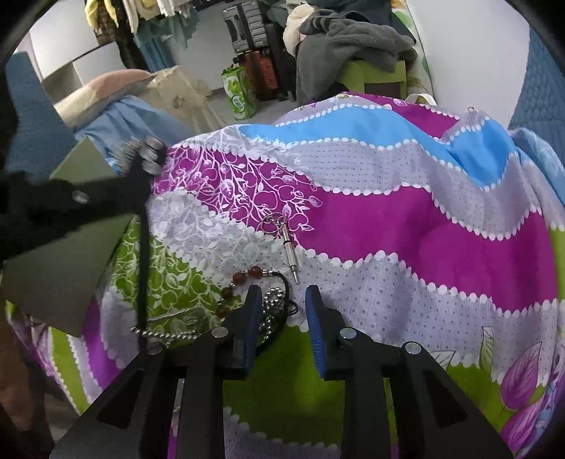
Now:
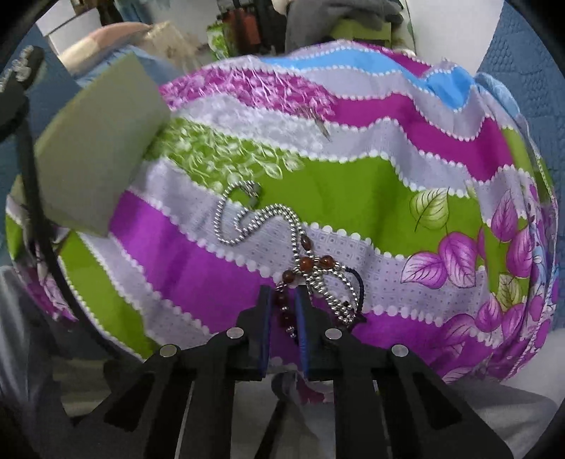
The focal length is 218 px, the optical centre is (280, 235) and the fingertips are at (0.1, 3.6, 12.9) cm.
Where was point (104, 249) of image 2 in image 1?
[78, 348]
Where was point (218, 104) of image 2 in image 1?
[177, 206]
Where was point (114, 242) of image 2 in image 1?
[84, 347]
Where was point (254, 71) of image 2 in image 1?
[224, 154]
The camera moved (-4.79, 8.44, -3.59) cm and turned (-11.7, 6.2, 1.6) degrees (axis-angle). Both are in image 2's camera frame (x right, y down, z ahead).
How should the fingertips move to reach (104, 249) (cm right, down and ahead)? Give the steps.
In image 1: (78, 348)
Lens distortion: too large to triangulate
Estimated depth ≈ 15.5 cm
Right of the camera ≈ -16.7 cm
Down from the camera ≈ 1.3 cm
From the fingertips = (right, down, depth) - fingertips = (-16.7, 1.3, 15.5) - (0.1, 3.6, 12.9) = (-16.8, -2.3, 2.6) cm
Between the fingers? no
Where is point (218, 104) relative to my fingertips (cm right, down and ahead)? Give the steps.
In image 1: (177, 206)
Lens distortion: large, but it has little effect on this depth
With the camera's turn undone = (177, 206) rotated by (11.7, -6.2, -1.6) degrees = (139, 159)
Disparity in x = 139 - 218 = -79 px
Pixels from centre = 139 - 280 = -141 px
Depth = (focal length · move right - pixels from centre · move ahead) / disparity = (218 · (-4.79) - (-141) · (-3.59)) / (-79) = (-1044.22 - 506.19) / (-79) = -1550.41 / (-79) = 19.6 cm
Right of the camera ≈ -6.7 cm
Down from the camera ≈ -14.1 cm
From the fingertips = (right, down, depth) - fingertips = (-6.7, -14.1, 19.6) - (0.1, 3.6, 12.9) = (-6.8, -17.7, 6.7) cm
Between the fingers? no
